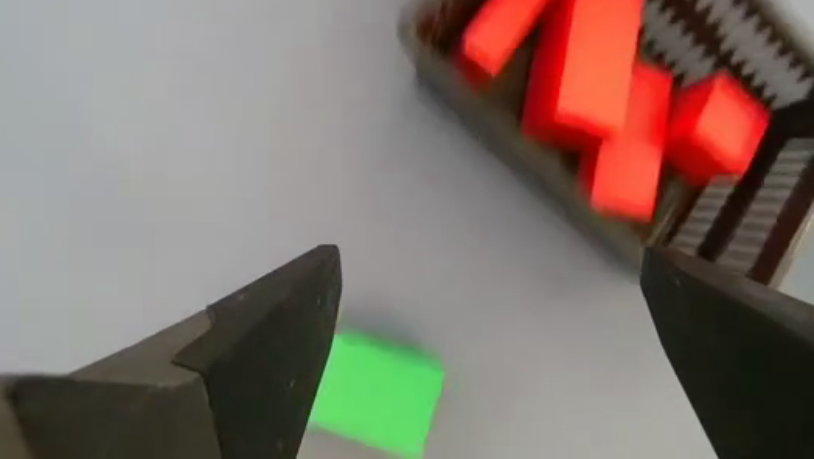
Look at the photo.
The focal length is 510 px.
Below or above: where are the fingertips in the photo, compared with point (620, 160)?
below
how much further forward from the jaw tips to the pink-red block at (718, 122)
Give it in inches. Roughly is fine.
4
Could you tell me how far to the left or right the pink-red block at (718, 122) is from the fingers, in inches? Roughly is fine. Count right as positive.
4
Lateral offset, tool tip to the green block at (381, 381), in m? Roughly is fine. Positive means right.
-0.03
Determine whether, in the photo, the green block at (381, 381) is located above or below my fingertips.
below
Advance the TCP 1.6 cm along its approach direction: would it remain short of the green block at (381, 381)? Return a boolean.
true
